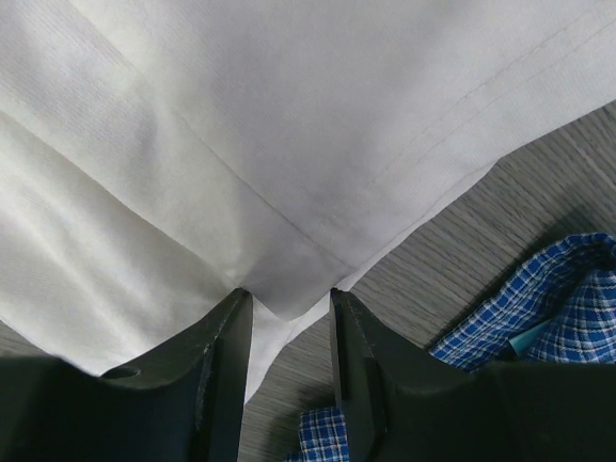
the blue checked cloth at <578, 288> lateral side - right
